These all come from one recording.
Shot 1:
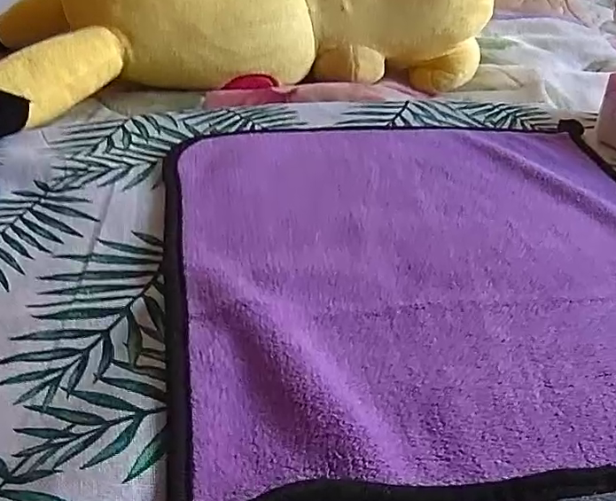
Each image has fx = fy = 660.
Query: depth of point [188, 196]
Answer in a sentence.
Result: Looking through the camera, point [188, 196] is about 13.9 inches away.
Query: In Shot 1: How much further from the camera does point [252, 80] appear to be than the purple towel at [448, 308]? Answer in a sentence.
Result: Behind the purple towel at [448, 308], at a greater camera distance, sits point [252, 80], by 10.2 inches.
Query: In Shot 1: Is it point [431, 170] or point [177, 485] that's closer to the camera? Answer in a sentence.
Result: Checking point [431, 170] against point [177, 485], the one with less depth is point [177, 485].
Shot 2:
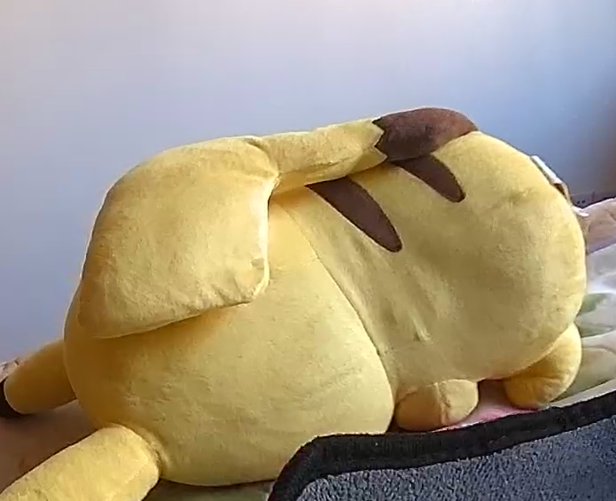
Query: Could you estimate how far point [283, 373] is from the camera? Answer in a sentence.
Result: Along the camera's viewing axis, point [283, 373] is 15.7 inches out.
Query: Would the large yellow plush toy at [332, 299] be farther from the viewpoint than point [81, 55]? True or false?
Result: false
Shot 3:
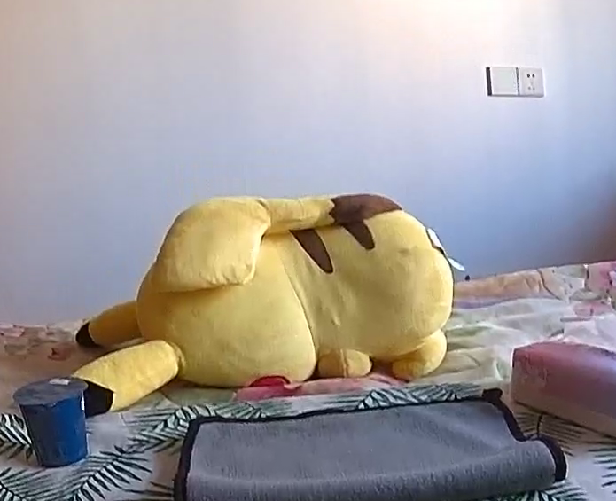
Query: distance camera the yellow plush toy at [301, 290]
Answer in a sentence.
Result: The yellow plush toy at [301, 290] sits 30.9 inches from the camera.
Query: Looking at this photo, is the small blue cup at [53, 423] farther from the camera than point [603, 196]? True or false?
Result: false
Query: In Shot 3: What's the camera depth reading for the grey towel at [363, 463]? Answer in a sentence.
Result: Looking through the camera, the grey towel at [363, 463] is about 20.0 inches away.
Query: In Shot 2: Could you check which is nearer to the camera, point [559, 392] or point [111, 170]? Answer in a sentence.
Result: Of point [559, 392] and point [111, 170], the one in front from the camera's view is point [559, 392].
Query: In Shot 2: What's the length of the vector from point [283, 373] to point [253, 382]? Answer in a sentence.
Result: The straight-line distance between point [283, 373] and point [253, 382] is 0.8 inches.
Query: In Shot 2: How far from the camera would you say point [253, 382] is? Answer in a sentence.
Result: The distance from the camera to point [253, 382] is 15.4 inches.
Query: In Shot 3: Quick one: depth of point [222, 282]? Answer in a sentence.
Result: From where the picture was taken, point [222, 282] is about 28.9 inches away.
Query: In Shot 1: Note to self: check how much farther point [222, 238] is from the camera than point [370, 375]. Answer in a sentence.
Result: Along the depth axis, point [222, 238] lies beyond point [370, 375] by 2.8 inches.
